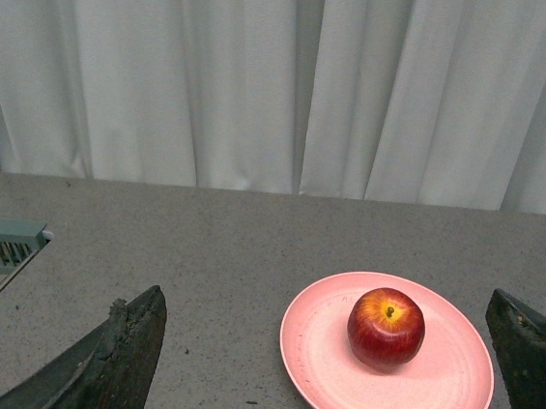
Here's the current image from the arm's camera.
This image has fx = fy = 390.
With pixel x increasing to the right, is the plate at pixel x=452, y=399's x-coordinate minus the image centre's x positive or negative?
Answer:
positive
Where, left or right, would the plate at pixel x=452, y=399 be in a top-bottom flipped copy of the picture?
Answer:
right
